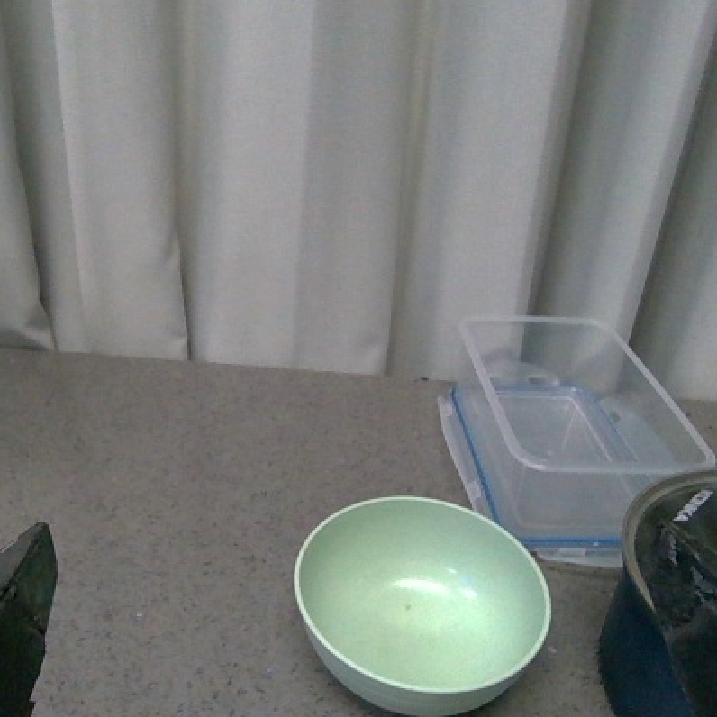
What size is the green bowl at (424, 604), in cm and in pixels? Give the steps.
Physical span ~ 13.2 cm
Edges: (334, 515), (505, 687)
Span in pixels = sqrt((505 - 334)**2 + (687 - 515)**2) = 243 px
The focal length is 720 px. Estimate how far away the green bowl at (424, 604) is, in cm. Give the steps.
Distance from the camera = focal length * physical span / span in pixels = 720 * 13.2 / 243 = 39.1 cm
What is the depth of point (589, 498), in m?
0.457
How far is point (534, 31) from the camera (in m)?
0.517
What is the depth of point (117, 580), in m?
0.460
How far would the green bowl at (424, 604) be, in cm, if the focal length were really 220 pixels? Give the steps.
Distance from the camera = focal length * physical span / span in pixels = 220 * 13.2 / 243 = 12.0 cm
